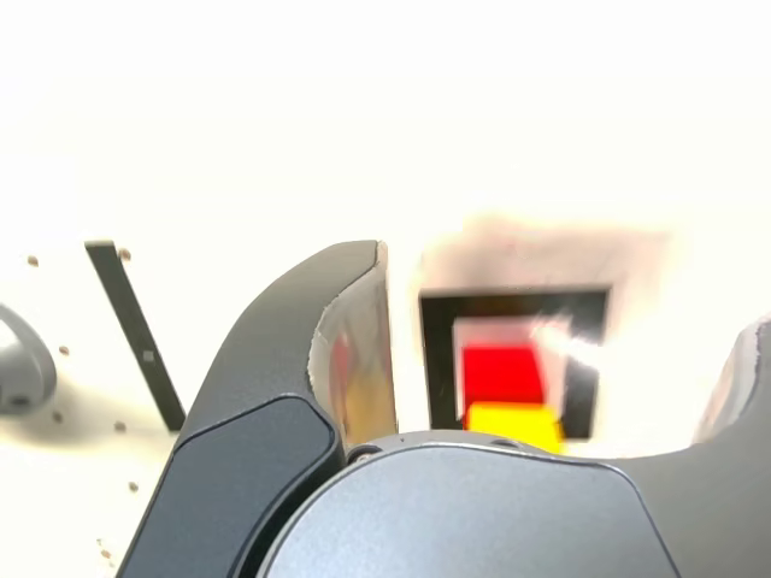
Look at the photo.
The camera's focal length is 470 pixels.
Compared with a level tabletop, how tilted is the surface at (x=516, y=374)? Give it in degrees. 88°
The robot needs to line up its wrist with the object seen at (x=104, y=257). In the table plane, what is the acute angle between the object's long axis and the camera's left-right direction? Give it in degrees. 82°
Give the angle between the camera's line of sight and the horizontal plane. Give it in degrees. 61°
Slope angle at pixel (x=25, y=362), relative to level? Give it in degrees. 24°
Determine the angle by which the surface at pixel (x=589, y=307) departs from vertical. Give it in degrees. 90°
